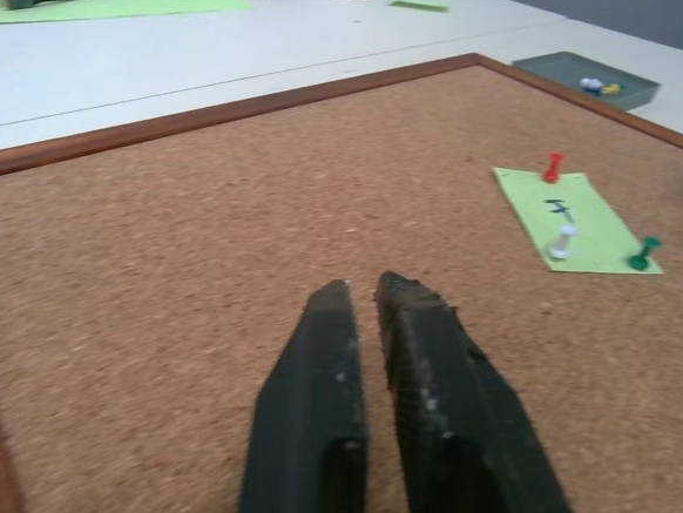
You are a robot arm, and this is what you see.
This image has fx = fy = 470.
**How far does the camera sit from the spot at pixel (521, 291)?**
17.2 centimeters

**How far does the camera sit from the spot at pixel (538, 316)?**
16.2 centimeters

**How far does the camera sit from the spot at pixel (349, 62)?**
36.2 centimeters

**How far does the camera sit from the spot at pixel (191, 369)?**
13.3 centimeters

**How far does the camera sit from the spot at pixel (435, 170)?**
23.3 centimeters

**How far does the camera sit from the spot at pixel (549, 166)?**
25.2 centimeters

